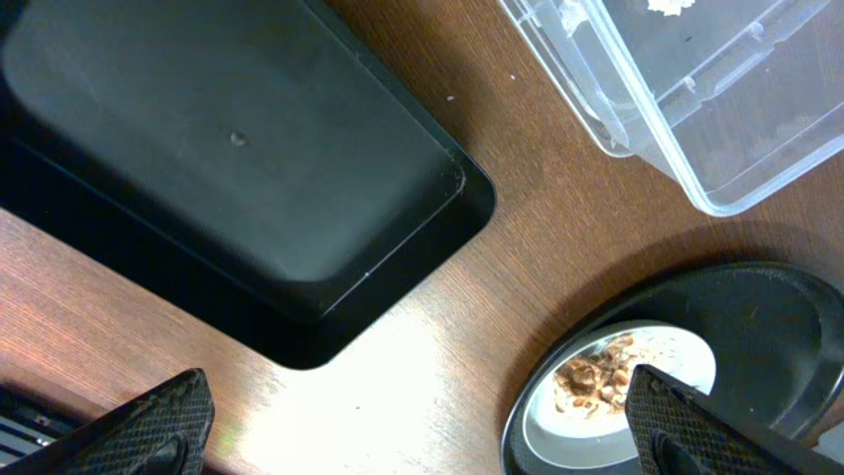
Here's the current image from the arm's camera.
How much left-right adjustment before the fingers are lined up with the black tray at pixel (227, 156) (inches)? For the black tray at pixel (227, 156): 4.6 in to the left.
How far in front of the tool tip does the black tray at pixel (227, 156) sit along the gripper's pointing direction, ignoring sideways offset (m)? Estimated 0.179 m.
